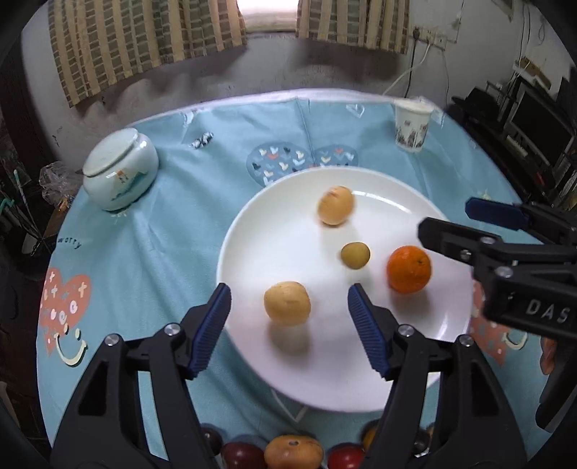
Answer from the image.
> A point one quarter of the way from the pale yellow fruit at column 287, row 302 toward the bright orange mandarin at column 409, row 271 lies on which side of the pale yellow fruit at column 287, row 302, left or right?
right
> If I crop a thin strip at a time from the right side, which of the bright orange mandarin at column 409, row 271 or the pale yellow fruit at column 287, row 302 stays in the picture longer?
the pale yellow fruit
